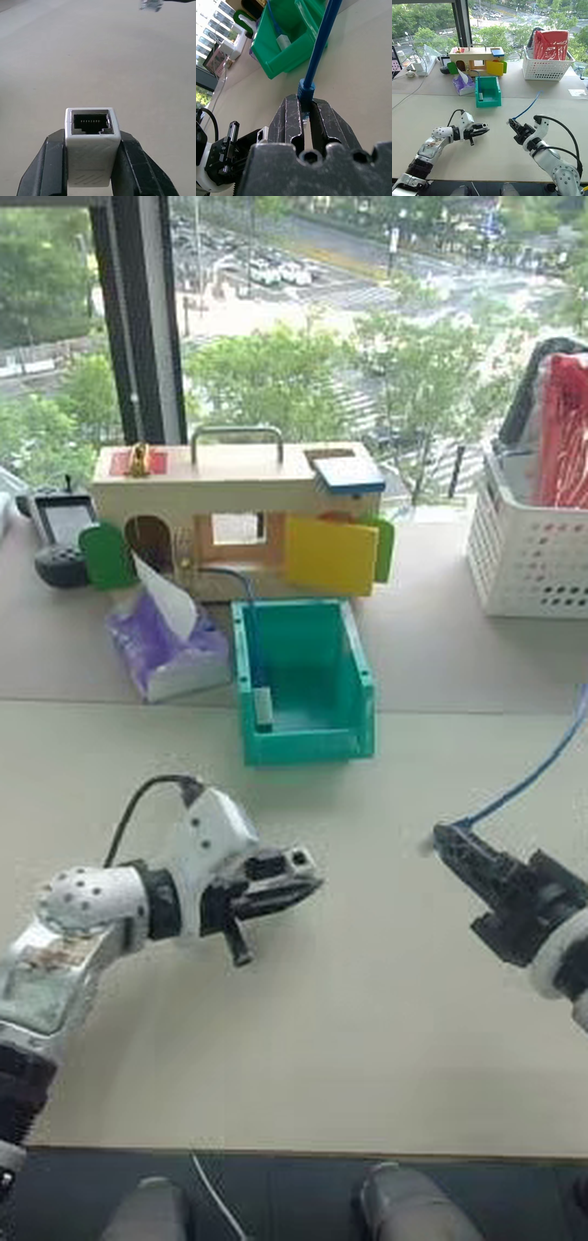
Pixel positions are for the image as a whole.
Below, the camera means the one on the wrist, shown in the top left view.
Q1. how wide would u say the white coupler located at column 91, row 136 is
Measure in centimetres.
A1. 1.9 centimetres

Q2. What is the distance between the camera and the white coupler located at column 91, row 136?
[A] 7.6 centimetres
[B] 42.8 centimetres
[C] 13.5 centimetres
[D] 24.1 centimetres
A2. [A] 7.6 centimetres

